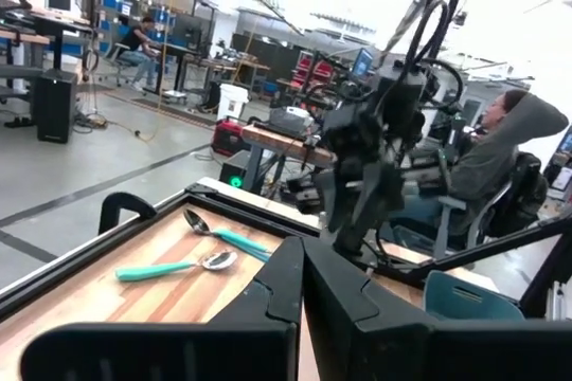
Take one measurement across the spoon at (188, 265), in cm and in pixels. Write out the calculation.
Actual span ≈ 19.0 cm
Opposite edges: (118, 278), (235, 258)
Span in pixels = √((235 - 118)² + (278 - 258)²) = 119 px
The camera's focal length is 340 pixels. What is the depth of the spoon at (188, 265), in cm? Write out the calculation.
Depth = focal length · actual span / span in pixels = 340 · 19.0 / 119 = 54.3 cm
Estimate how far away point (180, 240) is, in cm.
61.8
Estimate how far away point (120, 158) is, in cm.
322.2
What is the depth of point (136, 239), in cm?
58.3
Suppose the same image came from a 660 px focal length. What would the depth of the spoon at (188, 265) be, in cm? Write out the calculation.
Depth = focal length · actual span / span in pixels = 660 · 19.0 / 119 = 105.4 cm
